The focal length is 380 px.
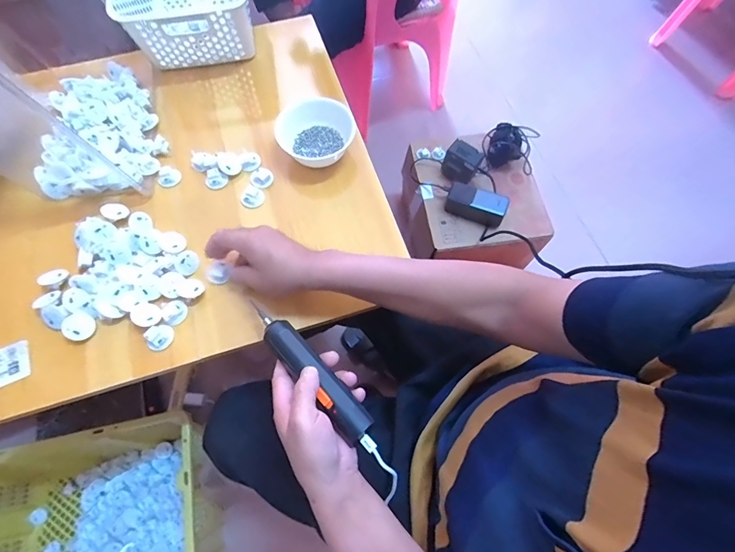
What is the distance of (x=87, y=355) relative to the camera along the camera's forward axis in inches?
18.34

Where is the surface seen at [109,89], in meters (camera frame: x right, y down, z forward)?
(-0.418, -0.302, 0.613)

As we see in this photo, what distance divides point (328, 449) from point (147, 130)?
55.0 cm

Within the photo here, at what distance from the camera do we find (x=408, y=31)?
1.024m

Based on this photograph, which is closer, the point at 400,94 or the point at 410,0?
the point at 410,0

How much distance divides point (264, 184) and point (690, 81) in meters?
1.732

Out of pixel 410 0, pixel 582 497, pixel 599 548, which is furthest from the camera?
pixel 410 0

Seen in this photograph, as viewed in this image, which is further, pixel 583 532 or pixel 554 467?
pixel 554 467

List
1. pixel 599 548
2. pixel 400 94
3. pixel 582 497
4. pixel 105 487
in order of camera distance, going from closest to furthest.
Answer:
pixel 599 548 → pixel 582 497 → pixel 105 487 → pixel 400 94

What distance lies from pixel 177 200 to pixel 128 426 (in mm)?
422

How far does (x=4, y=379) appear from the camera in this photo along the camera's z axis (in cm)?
45.4

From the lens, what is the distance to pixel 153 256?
20.04 inches

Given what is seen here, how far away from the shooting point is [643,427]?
228mm

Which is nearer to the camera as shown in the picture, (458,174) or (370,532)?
(370,532)

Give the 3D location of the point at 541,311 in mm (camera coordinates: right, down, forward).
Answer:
(164, 34, 356)

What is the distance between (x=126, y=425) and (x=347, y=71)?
97.6cm

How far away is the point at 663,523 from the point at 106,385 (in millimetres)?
531

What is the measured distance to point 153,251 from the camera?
510 millimetres

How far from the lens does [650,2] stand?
145.6cm

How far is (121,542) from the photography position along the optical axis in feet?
2.455

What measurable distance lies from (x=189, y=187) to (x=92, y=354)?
25.8 cm

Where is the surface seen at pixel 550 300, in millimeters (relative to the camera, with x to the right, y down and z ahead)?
(170, 23, 352)

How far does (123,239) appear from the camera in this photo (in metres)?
0.518
